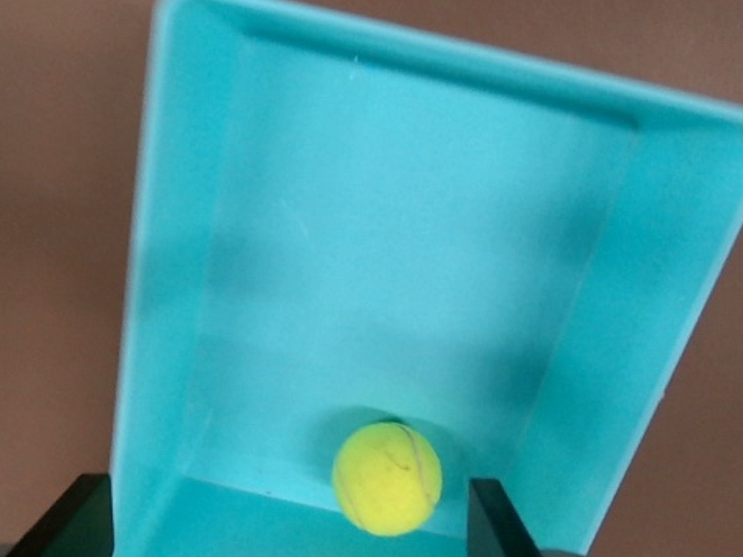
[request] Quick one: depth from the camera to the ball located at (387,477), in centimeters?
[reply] About 33.2 centimeters
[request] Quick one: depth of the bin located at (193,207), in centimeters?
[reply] About 31.3 centimeters
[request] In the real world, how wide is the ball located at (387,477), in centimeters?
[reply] About 6.4 centimeters
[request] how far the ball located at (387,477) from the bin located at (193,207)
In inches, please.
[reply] About 7.1 inches
